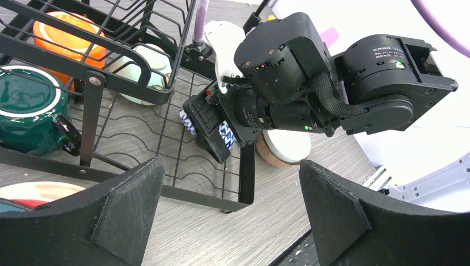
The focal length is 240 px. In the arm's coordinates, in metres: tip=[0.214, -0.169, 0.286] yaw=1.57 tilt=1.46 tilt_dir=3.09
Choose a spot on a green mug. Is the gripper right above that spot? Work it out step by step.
Green mug: at (38, 131)
Going straight down, the gripper lands at: (142, 234)
Gap right in the image ≈ -0.152 m
Gap up in the image ≈ 0.086 m
Image right, in the arm's axes = (cos(yaw), sin(yaw)) = (cos(1.57), sin(1.57)) = (0.001, 1.000)
Image up, in the arm's axes = (-sin(yaw), cos(yaw)) = (-1.000, 0.001)
Move = gap right × image right + gap up × image up = -0.152 × (0.001, 1.000) + 0.086 × (-1.000, 0.001) = (-0.086, -0.152) m
New position = tip + move = (0.214, -0.169) + (-0.086, -0.152) = (0.128, -0.321) m
Length of the move = √((-0.086)² + (-0.152)²) = 0.175 m
Lined up (within 0.02 m)? 0.175 ≥ 0.02, so no
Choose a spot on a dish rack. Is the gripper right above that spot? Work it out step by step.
Dish rack: at (131, 132)
Going straight down, the gripper lands at: (142, 234)
Gap right in the image ≈ -0.053 m
Gap up in the image ≈ 0.156 m
Image right, in the arm's axes = (cos(yaw), sin(yaw)) = (cos(1.57), sin(1.57)) = (0.001, 1.000)
Image up, in the arm's axes = (-sin(yaw), cos(yaw)) = (-1.000, 0.001)
Move = gap right × image right + gap up × image up = -0.053 × (0.001, 1.000) + 0.156 × (-1.000, 0.001) = (-0.156, -0.053) m
New position = tip + move = (0.214, -0.169) + (-0.156, -0.053) = (0.058, -0.222) m
Length of the move = √((-0.156)² + (-0.053)²) = 0.165 m
Lined up (within 0.02 m)? 0.165 ≥ 0.02, so no
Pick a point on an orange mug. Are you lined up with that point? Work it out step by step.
Orange mug: at (61, 38)
Going straight down, the gripper lands at: (142, 234)
Gap right in the image ≈ -0.170 m
Gap up in the image ≈ 0.208 m
Image right, in the arm's axes = (cos(yaw), sin(yaw)) = (cos(1.57), sin(1.57)) = (0.001, 1.000)
Image up, in the arm's axes = (-sin(yaw), cos(yaw)) = (-1.000, 0.001)
Move = gap right × image right + gap up × image up = -0.170 × (0.001, 1.000) + 0.208 × (-1.000, 0.001) = (-0.208, -0.170) m
New position = tip + move = (0.214, -0.169) + (-0.208, -0.170) = (0.006, -0.339) m
Length of the move = √((-0.208)² + (-0.170)²) = 0.269 m
Lined up (within 0.02 m)? 0.269 ≥ 0.02, so no
